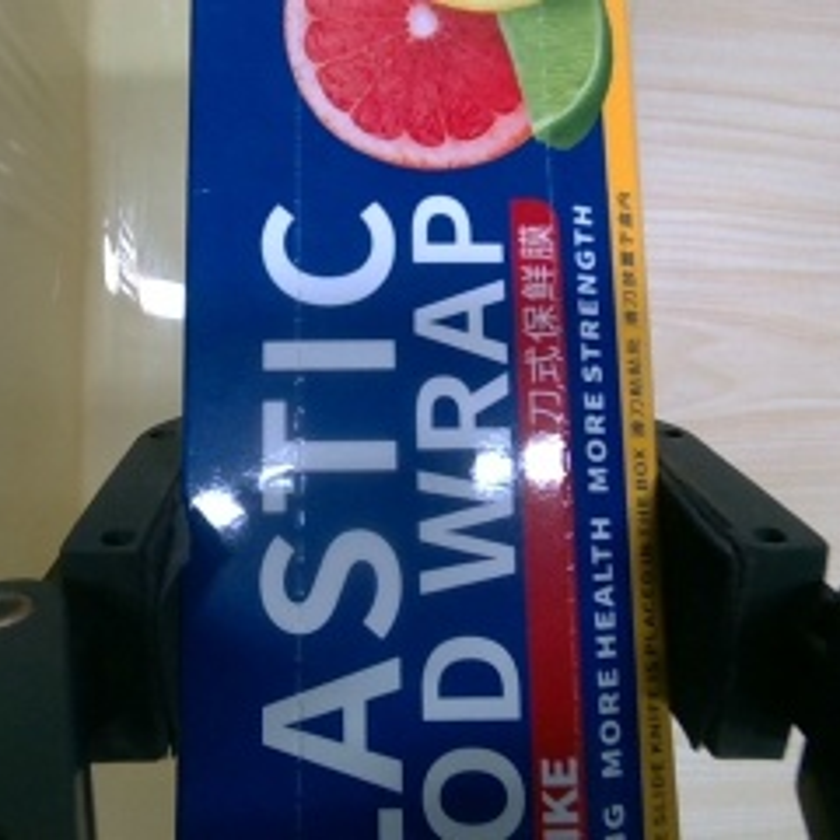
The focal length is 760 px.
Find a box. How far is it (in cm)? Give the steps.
Location: (425, 656)
Endpoints: (187, 420), (652, 420)
Size in pixels = 652 - 187 = 465 px
Actual size ≈ 5.3 cm
Depth = focal length · actual size / size in pixels = 760 · 5.3 / 465 = 8.7 cm
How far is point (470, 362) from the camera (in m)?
0.087
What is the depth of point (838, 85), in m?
0.352
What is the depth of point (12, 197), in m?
0.216
